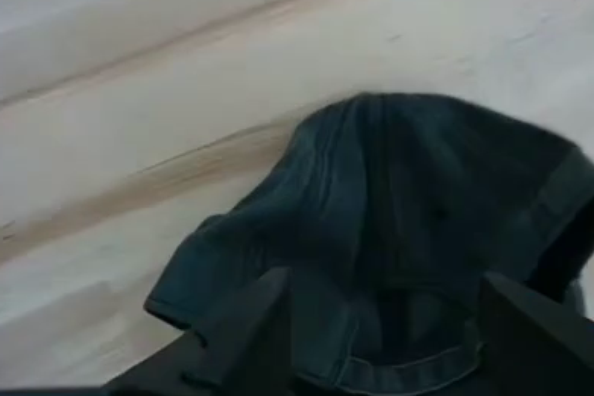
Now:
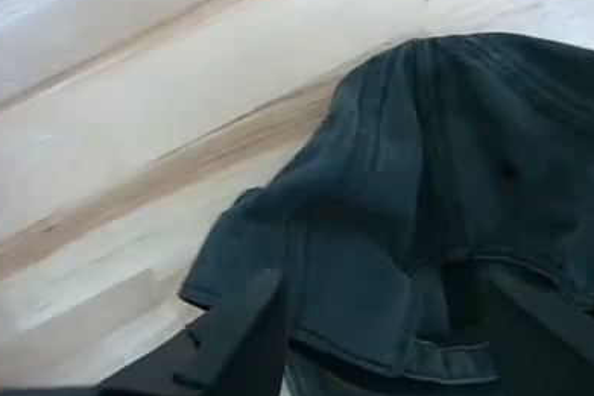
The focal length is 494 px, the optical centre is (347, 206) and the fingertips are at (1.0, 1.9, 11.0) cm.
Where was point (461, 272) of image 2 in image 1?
[394, 298]
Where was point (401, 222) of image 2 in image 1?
[345, 252]
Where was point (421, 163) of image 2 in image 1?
[365, 201]
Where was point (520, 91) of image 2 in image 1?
[455, 147]
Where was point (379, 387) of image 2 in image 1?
out of view
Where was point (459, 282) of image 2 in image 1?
[392, 308]
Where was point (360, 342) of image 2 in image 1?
[303, 356]
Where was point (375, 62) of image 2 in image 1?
[332, 110]
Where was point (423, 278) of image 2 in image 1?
[359, 302]
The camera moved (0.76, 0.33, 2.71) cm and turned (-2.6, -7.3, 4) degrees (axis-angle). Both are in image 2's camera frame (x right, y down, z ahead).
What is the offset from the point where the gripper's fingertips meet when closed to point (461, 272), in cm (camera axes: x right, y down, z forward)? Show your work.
Same point in image 1: (394, 298)
Lens distortion: small
Corrected for the turn = (394, 298) rotated by (2.6, 7.3, -4) degrees = (464, 271)
Shift in x = 464 - 461 = 3 px, too small to triangulate
Depth by eye ≈ 22.9 cm
Right of the camera = (x - centre x) · depth / focal length = (461 - 347) · 22.9 / 494 = 5.3 cm
Down from the camera = (y - centre y) · depth / focal length = (272 - 206) · 22.9 / 494 = 3.1 cm
From the fingertips = (right, down, depth) - fingertips = (5.3, 3.1, 22.9) - (1.0, 1.9, 11.0) = (4.3, 1.2, 11.9) cm
Between the fingers? no
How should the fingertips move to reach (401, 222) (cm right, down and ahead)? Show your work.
Same point in image 1: (345, 252)
Lens distortion: small, but the shift is too small to rely on once the turn is undone
Depth by eye ≈ 20.0 cm
Right of the camera = (x - centre x) · depth / focal length = (401 - 347) · 20.0 / 494 = 2.2 cm
Down from the camera = (y - centre y) · depth / focal length = (222 - 206) · 20.0 / 494 = 0.6 cm
From the fingertips = (right, down, depth) - fingertips = (2.2, 0.6, 20.0) - (1.0, 1.9, 11.0) = (1.2, -1.3, 9.0) cm
Between the fingers? no
